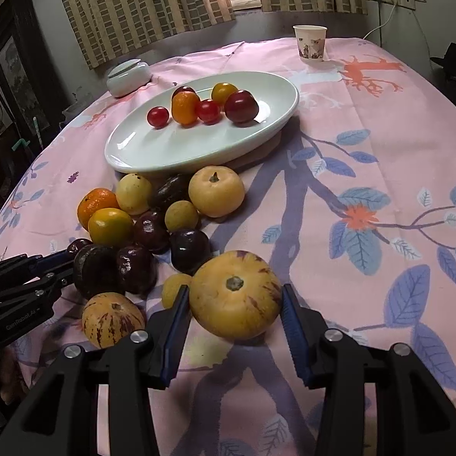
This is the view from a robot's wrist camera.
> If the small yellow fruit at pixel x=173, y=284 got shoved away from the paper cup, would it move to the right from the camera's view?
no
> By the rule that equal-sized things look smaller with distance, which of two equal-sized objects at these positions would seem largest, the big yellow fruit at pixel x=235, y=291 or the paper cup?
the big yellow fruit
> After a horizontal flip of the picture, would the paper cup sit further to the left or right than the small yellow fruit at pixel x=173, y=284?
left
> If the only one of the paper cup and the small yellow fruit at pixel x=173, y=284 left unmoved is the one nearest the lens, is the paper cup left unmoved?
no
